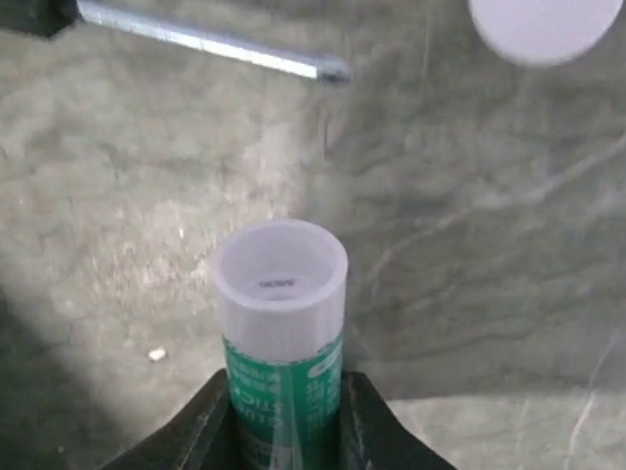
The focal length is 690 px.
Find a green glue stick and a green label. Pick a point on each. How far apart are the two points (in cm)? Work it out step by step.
Green glue stick: pixel (282, 258), depth ≈ 10.4 cm
Green label: pixel (282, 394), depth ≈ 11.2 cm
Difference in the image plane ≈ 2.1 cm
Depth difference = 11.2 - 10.4 = 0.8 cm
Straight-line distance = sqrt(difference in the image plane^2 + depth difference^2) = sqrt(2.1^2 + 0.8^2) = 2.2 cm
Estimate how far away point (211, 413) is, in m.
0.11
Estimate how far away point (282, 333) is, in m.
0.10
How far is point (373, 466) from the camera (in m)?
0.09
